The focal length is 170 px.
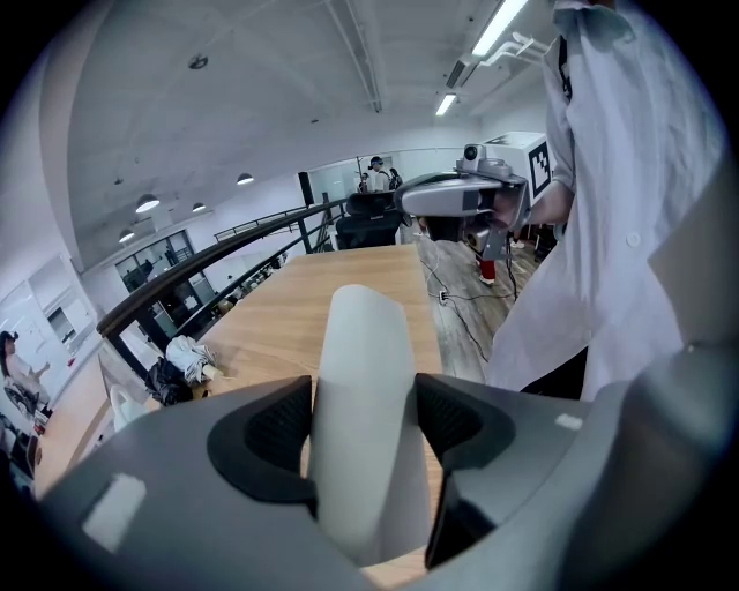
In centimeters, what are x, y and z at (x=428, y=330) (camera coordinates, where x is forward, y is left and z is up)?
(41.1, -15.9, -9.9)

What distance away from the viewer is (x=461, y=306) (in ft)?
5.323

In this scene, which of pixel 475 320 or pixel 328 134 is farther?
pixel 328 134

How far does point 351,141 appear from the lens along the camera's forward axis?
435.4 centimetres

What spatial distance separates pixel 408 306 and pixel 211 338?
69.7cm

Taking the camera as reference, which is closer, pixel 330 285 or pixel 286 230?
pixel 330 285

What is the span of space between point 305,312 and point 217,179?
6.622m

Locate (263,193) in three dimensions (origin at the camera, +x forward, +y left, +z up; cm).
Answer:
(483.0, 334.5, 323.3)

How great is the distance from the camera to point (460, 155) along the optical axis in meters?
4.304

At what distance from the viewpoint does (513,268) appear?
1.993 m

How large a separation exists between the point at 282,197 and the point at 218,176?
2239mm

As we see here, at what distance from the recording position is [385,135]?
4277 mm

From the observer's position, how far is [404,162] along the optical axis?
186.20 inches

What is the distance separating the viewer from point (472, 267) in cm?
221.5

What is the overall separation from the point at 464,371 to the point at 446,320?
1.786 ft

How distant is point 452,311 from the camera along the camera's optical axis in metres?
1.596

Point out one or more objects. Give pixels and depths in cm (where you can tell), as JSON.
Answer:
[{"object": "table", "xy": [290, 313], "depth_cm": 56.9}, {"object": "glasses case", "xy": [366, 394]}]
